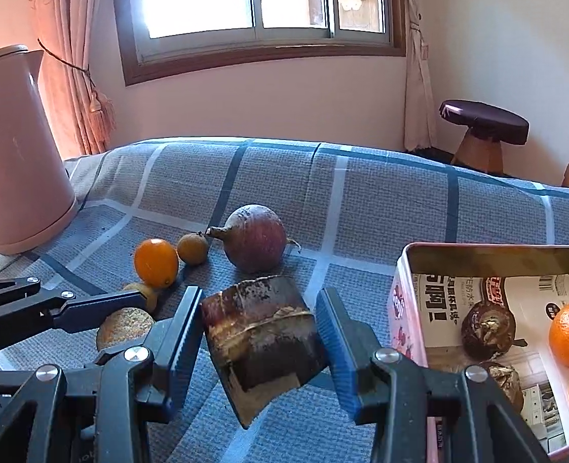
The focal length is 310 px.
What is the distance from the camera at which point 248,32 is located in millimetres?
1145

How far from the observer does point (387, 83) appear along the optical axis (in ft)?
5.977

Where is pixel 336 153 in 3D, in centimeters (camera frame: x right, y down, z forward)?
(5.0, -7.3, 28.5)

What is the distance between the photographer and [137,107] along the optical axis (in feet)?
3.111

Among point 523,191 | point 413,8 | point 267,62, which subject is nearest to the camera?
point 523,191

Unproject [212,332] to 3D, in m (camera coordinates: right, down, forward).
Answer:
(-0.023, 0.033, 0.094)

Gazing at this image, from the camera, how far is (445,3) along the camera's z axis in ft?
5.275

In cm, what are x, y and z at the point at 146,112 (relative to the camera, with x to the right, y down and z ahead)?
(-49.1, -42.6, 98.0)

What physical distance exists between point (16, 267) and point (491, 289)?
445 mm

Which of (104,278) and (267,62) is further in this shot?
(267,62)

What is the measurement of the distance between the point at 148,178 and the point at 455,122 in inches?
70.58

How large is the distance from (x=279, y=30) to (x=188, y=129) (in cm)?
66.4

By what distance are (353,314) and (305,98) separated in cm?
143.1

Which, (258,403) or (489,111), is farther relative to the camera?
(489,111)

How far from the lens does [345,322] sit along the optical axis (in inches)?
3.71

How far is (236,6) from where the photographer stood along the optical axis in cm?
108.8

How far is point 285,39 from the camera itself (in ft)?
4.210

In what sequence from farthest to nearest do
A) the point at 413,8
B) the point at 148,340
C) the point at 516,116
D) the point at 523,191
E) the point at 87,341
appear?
the point at 413,8
the point at 516,116
the point at 523,191
the point at 87,341
the point at 148,340

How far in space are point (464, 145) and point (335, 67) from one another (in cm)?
93.8

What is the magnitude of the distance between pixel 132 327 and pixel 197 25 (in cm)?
128.2

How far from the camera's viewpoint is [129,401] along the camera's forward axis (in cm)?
5.7

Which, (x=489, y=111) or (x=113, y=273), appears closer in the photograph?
(x=113, y=273)

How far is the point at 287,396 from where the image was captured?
0.509 feet
